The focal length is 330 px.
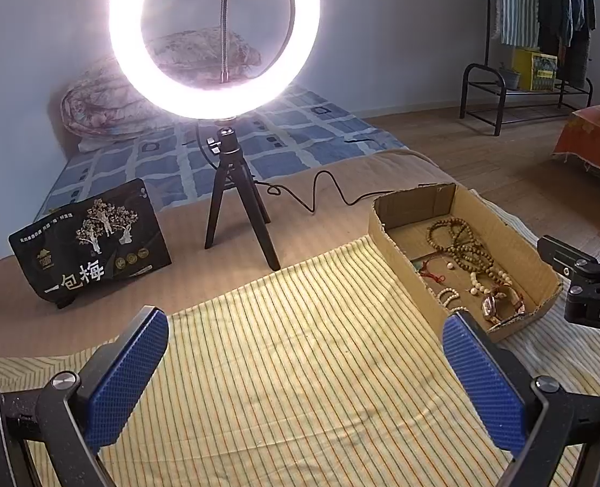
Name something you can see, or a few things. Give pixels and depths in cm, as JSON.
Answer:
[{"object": "black tripod", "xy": [254, 216], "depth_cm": 46.1}, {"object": "black printed bag", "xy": [90, 249], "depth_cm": 41.2}, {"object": "box", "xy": [538, 271], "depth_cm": 36.1}]

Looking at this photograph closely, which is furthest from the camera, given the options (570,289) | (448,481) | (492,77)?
(492,77)

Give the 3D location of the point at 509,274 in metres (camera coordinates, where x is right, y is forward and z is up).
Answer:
(0.303, 0.414, -0.050)

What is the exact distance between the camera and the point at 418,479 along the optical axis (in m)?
0.238

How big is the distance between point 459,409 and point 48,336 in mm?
549

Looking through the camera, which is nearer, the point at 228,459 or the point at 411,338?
the point at 228,459

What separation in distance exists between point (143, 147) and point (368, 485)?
3.435 ft

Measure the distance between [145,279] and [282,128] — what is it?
66.5 cm

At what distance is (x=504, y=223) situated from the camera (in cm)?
41.6

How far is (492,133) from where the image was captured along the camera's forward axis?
1669 millimetres

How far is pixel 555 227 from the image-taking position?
97.9cm

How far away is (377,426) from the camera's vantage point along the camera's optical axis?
0.946 feet

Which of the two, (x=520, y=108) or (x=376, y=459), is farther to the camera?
(x=520, y=108)

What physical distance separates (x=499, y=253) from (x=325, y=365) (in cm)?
30.2

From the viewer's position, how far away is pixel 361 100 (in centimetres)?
184.3

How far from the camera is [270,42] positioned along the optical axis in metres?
1.482

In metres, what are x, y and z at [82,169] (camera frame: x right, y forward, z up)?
(-0.706, 0.896, 0.225)

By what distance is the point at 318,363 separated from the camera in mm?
353
